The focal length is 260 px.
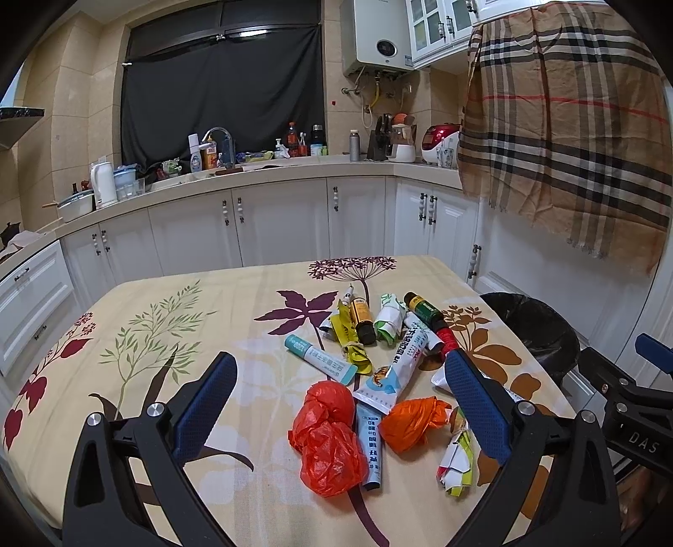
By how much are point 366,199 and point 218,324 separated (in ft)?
3.429

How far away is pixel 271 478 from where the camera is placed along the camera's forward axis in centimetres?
15.3

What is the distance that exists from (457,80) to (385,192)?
3.297ft

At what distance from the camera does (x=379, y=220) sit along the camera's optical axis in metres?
1.289

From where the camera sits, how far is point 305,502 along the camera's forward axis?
0.449 ft

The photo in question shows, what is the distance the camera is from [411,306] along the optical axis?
0.344 m

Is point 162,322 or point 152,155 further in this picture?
point 152,155

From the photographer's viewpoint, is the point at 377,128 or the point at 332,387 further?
the point at 377,128

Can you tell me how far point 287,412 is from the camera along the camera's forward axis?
214 millimetres

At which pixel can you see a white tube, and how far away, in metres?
[398, 370], 0.226 metres

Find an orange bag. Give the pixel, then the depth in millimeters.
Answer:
(410,425), 164 millimeters

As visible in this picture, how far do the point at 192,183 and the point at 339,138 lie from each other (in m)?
1.023

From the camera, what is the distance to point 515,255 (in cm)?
60.3

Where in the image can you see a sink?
[199,175]

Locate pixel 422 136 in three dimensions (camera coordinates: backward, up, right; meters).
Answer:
(-1.367, 0.913, 0.516)

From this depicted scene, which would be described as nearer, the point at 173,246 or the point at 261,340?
the point at 261,340

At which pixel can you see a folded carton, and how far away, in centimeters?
(457, 459), 14.6 centimeters

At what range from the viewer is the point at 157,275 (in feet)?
3.513

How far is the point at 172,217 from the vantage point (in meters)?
0.988

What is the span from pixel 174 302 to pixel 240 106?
1.558 metres

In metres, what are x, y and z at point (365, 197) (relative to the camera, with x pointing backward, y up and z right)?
(-1.213, 0.417, 0.125)

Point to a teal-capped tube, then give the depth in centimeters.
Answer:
(322, 360), 26.3 centimeters

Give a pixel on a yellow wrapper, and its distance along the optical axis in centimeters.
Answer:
(347,337), 28.9 centimeters
